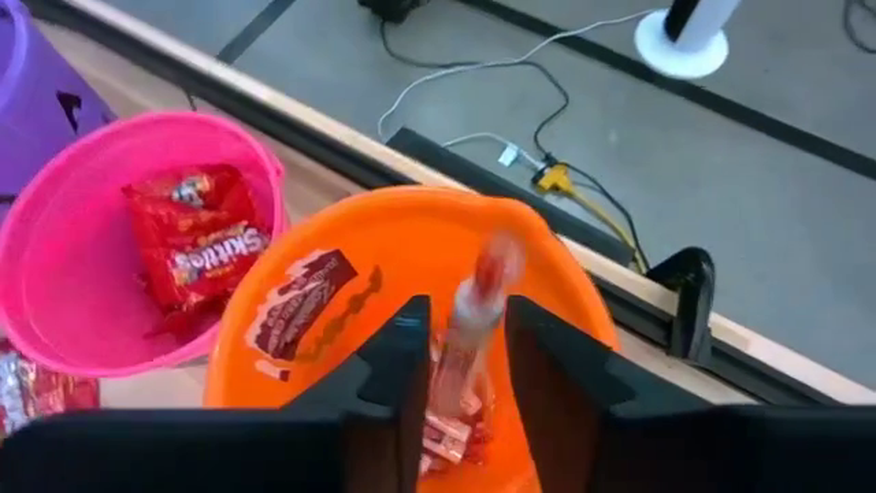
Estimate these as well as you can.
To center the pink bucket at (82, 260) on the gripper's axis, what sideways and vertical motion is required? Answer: Aligning the claw with the pink bucket at (82, 260) in the end effector's frame takes 22.0 cm left and 4.5 cm down.
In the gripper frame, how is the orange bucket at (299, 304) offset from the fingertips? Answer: The hand-frame displacement from the fingertips to the orange bucket at (299, 304) is 7.9 cm left, 5.0 cm down and 10.1 cm forward.
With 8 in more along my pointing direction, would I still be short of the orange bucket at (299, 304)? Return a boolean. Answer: false
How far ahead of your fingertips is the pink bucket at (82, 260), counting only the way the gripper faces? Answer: The axial distance from the jaws to the pink bucket at (82, 260) is 14.6 cm.
